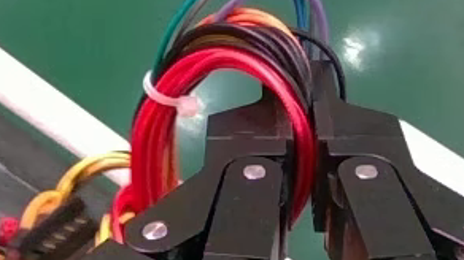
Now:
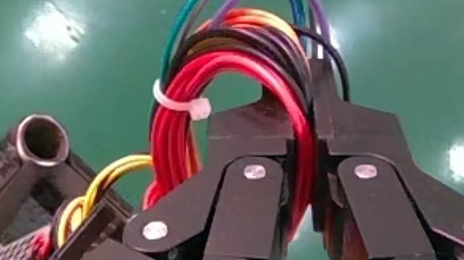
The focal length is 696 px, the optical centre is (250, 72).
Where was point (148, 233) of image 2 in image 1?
on the gripper
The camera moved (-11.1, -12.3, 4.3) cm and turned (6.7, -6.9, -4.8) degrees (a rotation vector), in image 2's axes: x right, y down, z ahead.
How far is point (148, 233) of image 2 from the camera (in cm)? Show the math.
In image 1: it moves with the camera, so can't triangulate
Estimated depth ≈ 10.1 cm
